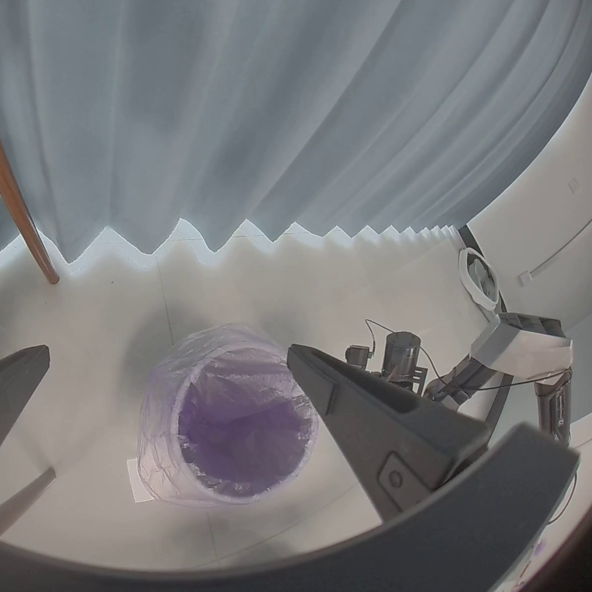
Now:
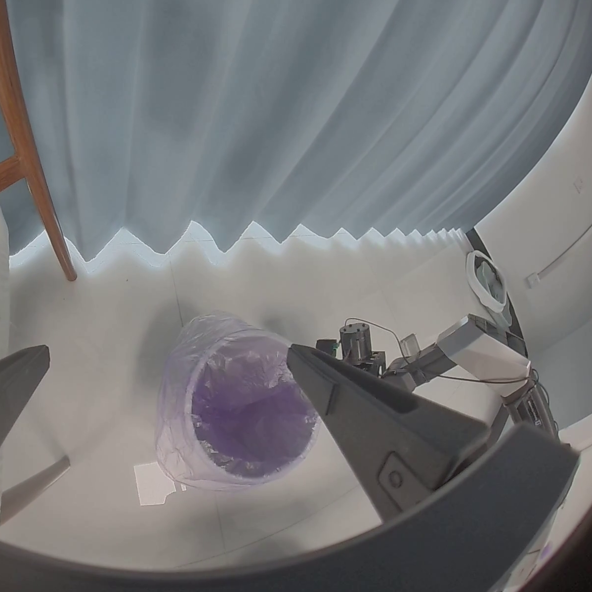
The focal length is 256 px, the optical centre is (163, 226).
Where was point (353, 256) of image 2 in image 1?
[346, 253]
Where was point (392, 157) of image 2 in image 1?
[391, 154]
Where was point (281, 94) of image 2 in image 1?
[278, 84]
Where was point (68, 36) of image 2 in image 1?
[35, 17]
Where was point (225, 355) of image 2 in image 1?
[212, 374]
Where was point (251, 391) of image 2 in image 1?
[242, 404]
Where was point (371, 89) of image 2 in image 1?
[373, 81]
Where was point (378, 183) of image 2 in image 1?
[376, 180]
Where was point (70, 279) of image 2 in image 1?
[52, 282]
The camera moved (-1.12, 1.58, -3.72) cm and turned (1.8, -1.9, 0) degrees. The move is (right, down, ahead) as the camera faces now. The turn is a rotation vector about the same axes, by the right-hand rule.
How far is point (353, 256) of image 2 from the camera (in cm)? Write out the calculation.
Match in image 1: (346, 253)
Lens distortion: too large to triangulate
Depth ≈ 85.3 cm
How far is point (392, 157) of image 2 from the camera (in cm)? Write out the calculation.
Match in image 1: (391, 154)
Lens distortion: too large to triangulate
Depth ≈ 53.3 cm
